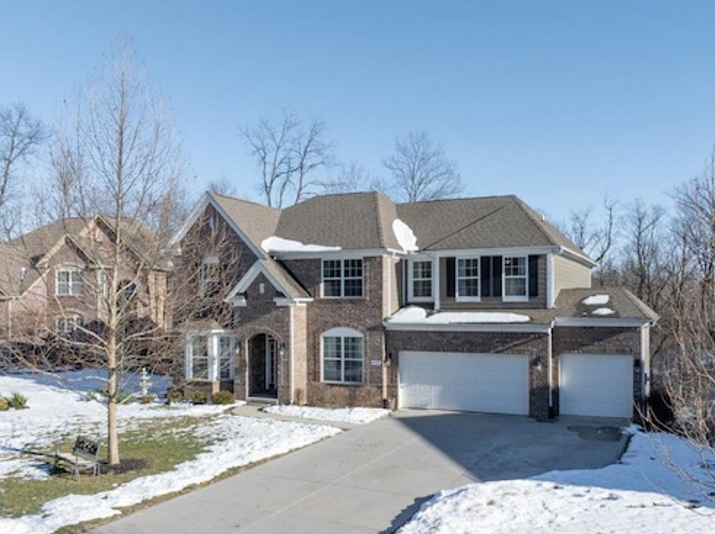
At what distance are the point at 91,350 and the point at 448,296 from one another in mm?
12068

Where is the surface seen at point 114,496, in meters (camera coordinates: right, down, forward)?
(-4.52, 4.30, 11.20)

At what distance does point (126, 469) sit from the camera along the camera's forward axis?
42.9 feet

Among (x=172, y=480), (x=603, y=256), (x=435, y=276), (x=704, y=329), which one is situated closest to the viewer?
(x=704, y=329)

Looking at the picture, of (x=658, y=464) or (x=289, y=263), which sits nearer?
(x=658, y=464)

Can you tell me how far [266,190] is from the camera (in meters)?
51.1

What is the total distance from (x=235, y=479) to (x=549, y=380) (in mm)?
10613

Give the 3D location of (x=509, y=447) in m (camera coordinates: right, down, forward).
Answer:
(3.97, 4.69, 15.15)

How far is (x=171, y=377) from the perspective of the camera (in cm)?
2211

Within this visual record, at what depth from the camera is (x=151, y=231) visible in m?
13.7

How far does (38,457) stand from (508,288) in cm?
1476

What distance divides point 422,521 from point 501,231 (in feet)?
43.6

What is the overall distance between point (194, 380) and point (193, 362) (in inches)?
31.3

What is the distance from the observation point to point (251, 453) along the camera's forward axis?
14.4 metres

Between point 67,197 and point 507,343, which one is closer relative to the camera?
point 67,197

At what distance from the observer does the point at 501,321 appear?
19.2 m

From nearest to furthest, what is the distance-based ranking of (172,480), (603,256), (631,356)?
(172,480) → (631,356) → (603,256)

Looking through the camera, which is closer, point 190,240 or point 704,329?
point 704,329

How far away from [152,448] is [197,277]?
23.1ft

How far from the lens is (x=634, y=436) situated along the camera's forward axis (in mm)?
15959

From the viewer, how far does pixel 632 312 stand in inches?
722

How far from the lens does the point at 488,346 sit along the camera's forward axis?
63.7 feet

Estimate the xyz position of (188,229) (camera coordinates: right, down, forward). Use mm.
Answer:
(-6443, -1419, 22982)
